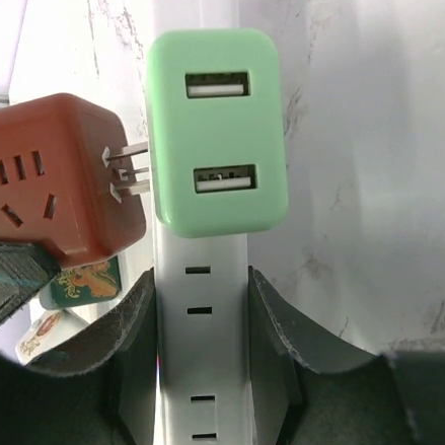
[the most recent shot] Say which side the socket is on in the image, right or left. Left
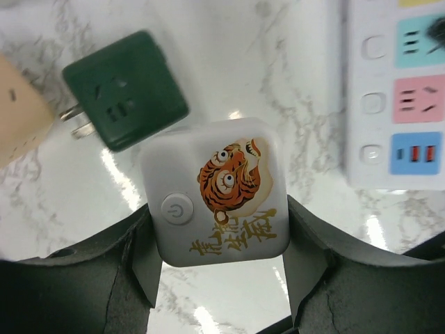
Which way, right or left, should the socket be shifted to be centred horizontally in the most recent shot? Left
